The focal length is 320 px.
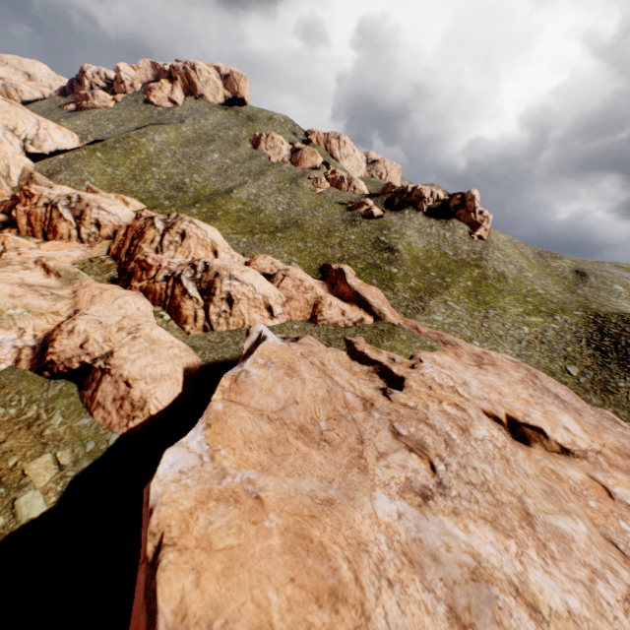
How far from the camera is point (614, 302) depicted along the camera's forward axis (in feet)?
187

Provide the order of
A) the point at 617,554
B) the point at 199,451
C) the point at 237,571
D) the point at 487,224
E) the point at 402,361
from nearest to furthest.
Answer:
the point at 237,571 < the point at 199,451 < the point at 617,554 < the point at 402,361 < the point at 487,224

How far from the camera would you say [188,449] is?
15195 millimetres

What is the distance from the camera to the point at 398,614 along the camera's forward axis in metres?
10.4

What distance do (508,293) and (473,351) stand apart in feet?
68.9

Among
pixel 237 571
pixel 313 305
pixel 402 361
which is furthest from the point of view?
pixel 313 305

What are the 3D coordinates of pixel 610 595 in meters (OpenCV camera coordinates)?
(13.43, 12.72, 14.30)

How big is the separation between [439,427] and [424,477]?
370 cm

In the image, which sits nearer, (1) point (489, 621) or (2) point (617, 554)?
(1) point (489, 621)

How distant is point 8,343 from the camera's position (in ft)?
91.6

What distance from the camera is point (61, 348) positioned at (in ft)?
88.4

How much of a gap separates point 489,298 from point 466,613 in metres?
43.7

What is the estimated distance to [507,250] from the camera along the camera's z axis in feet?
219

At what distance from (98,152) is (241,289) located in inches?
2620

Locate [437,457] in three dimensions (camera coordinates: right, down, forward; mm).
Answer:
(6900, 8008, 17734)

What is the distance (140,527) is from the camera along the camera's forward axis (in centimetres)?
1844

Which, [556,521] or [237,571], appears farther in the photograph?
[556,521]

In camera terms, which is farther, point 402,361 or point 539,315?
point 539,315

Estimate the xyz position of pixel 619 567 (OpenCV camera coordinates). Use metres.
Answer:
(15.20, 12.60, 15.72)

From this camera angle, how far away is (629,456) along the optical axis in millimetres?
24000

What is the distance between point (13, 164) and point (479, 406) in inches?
3501

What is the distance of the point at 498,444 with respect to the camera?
2003 cm

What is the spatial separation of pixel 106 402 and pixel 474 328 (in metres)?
40.7
